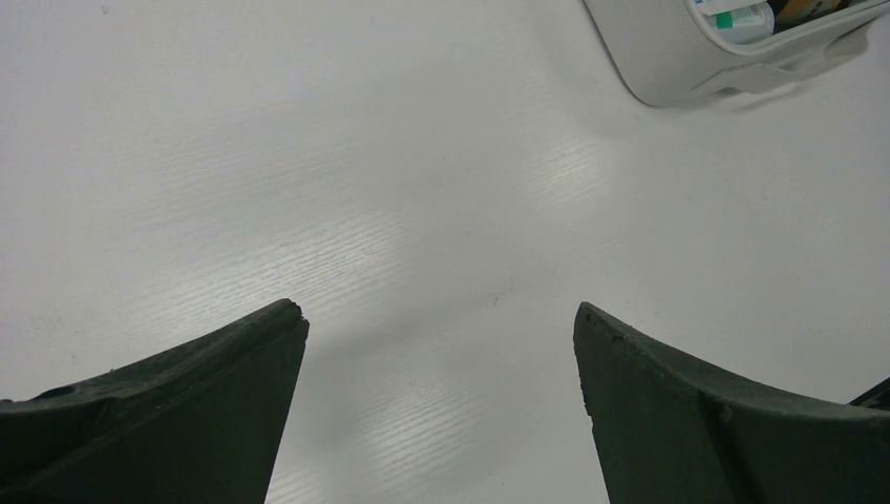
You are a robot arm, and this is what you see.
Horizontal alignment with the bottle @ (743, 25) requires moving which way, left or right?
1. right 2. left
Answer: 1
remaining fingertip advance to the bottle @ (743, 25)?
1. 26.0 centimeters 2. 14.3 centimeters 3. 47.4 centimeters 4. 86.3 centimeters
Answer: 1
